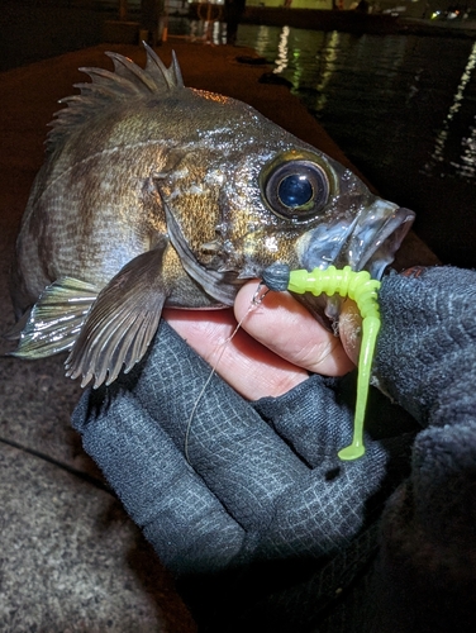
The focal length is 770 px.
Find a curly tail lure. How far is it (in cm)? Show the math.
Pixel: (367, 312)
Edge pixels: (319, 269), (362, 453)
Span in the image = √((362 - 319)² + (453 - 269)²) = 189 px
Real span ≈ 5.3 cm
Depth = focal length · real span / span in the image = 770 · 5.3 / 189 = 21.6 cm
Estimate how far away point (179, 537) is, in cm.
25.3
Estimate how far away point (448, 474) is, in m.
0.166
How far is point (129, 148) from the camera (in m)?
0.263
